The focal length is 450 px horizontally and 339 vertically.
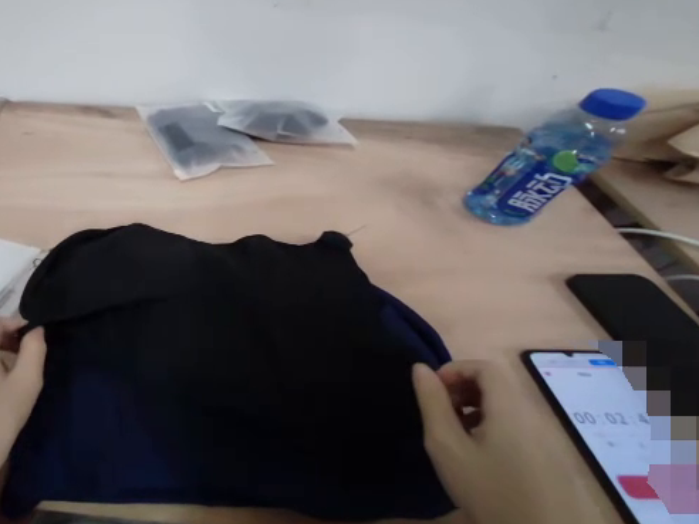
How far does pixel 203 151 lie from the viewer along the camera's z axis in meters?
0.525

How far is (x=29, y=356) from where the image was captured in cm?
29.2

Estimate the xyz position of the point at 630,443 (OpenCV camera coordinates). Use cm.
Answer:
(17.7, 15.5, 47.5)

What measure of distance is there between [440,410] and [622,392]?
206 mm

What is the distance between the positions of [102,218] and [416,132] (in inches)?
19.33

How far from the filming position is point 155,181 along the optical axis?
1.618 feet

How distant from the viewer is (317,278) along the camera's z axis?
0.462m

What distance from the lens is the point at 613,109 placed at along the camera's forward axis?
47.2 centimetres

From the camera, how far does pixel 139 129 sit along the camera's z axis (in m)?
0.545

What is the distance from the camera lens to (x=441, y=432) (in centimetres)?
33.8

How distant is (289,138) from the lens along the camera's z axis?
23.07 inches

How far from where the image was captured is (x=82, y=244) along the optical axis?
0.396 metres

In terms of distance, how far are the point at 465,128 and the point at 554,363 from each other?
44.3 cm

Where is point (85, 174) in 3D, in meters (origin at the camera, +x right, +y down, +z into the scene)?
(-0.297, -0.123, 0.469)

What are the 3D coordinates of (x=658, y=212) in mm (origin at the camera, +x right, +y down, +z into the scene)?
(335, -91, 694)

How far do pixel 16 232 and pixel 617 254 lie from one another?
63.6 cm

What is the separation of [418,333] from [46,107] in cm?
58.7

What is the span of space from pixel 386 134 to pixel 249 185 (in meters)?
0.259
